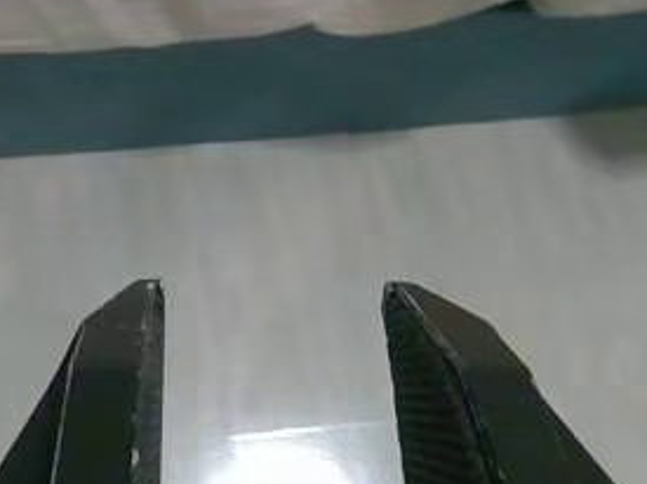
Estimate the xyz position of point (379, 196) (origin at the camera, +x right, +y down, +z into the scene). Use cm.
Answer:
(4.6, -4.0, 82.0)

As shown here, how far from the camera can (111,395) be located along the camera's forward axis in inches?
3.28

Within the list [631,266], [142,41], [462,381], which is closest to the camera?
[462,381]

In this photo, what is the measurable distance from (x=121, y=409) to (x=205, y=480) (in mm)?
632

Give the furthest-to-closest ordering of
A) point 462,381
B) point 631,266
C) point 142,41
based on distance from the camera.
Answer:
point 631,266 → point 142,41 → point 462,381

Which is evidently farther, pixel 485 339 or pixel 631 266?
pixel 631 266

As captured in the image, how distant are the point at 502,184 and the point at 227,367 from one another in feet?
0.99

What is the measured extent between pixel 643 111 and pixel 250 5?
46.0 cm

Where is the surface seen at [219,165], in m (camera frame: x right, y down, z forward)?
(-0.087, -0.064, 0.793)

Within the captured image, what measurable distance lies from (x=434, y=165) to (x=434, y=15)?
23.6 cm

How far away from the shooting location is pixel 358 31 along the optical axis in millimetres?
641

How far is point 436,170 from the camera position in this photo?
2.775ft

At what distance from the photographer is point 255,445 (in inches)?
27.75

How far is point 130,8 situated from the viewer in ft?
1.86

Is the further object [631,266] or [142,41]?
[631,266]

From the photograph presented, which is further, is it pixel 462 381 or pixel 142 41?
pixel 142 41

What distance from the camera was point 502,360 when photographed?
0.09 metres

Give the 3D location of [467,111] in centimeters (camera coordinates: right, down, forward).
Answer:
(12.4, -11.6, 85.8)

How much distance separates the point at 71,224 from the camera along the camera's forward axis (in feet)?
2.45

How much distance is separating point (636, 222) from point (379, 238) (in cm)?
23.5

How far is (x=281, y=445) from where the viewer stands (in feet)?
2.32

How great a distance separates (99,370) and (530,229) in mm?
794

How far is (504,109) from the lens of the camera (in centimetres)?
86.7
